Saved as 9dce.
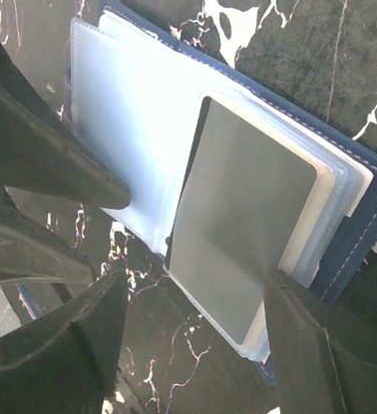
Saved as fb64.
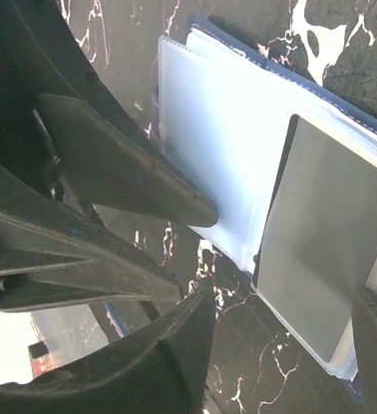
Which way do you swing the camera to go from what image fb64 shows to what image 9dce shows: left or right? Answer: Right.
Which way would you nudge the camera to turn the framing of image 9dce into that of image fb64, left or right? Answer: Left.
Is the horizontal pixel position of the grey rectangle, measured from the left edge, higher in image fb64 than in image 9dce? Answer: Yes.
